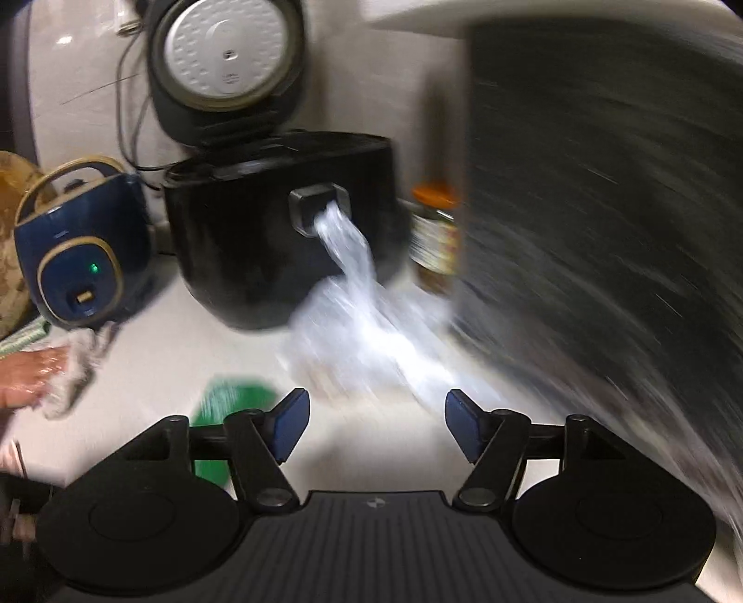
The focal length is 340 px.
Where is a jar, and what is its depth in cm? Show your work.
Pixel: (434, 241)
Endpoints: (432, 292), (436, 182)
Apparent size = √((436 - 432)² + (292 - 182)²) = 110 px
Real size ≈ 12.1 cm
Depth = focal length · real size / apparent size = 340 · 12.1 / 110 = 37.4 cm
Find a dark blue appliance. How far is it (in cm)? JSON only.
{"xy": [83, 250], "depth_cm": 30.1}
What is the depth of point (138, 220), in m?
0.38
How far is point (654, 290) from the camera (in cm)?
12.3
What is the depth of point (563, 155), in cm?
12.8
